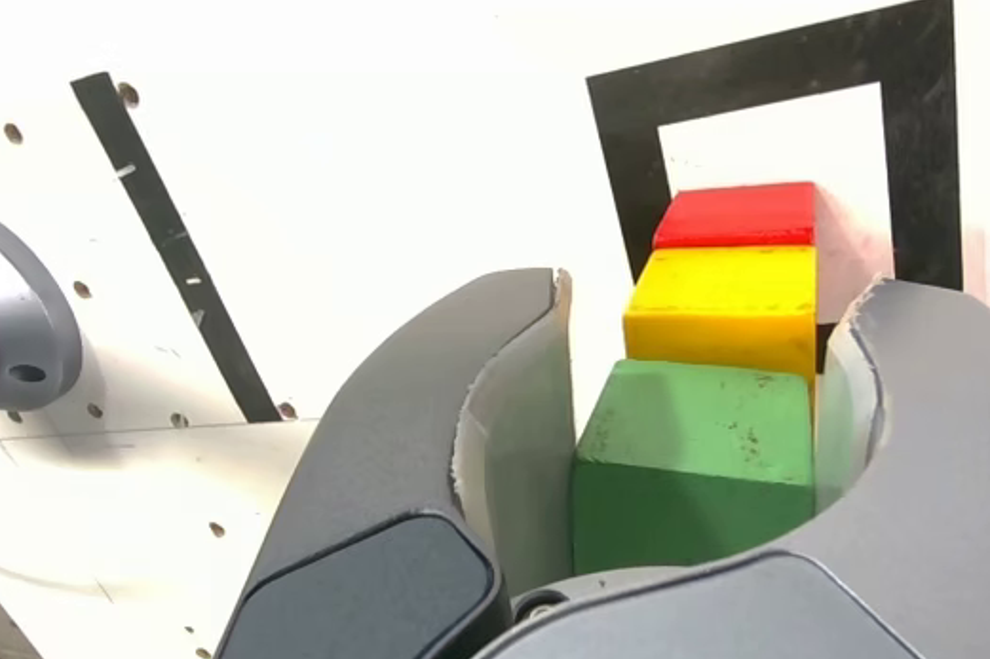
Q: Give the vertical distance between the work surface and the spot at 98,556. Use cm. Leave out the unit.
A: 0.0
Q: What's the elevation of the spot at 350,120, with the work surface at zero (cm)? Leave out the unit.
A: 0.0
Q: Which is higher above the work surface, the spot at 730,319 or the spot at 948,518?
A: spot at 948,518
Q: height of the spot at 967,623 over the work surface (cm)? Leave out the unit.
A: 17.5
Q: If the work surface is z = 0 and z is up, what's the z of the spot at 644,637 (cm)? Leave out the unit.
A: 18.1
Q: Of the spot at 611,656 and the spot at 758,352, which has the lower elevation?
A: spot at 758,352
